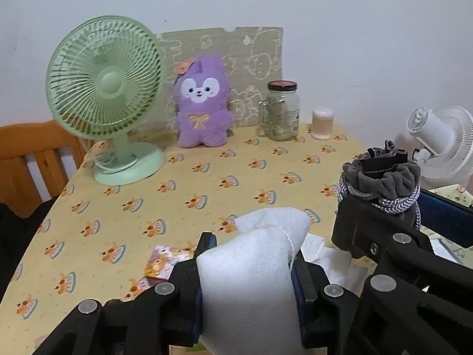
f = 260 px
If the two vertical halves of the frame changed places, would the green desk fan be found to the left of the centre line? Format: JSON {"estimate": "no"}
From which side of the photo should a sideways-moving cover start so that the purple plush stays visible longer than the green desk fan, right or left? Format: JSON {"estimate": "left"}
